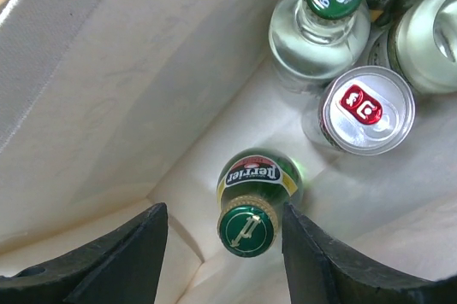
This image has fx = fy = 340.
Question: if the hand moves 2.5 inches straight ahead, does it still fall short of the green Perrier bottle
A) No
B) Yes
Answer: A) No

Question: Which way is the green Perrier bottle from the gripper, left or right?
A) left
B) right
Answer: B) right

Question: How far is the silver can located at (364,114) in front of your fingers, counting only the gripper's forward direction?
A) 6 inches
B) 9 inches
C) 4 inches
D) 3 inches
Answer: D) 3 inches

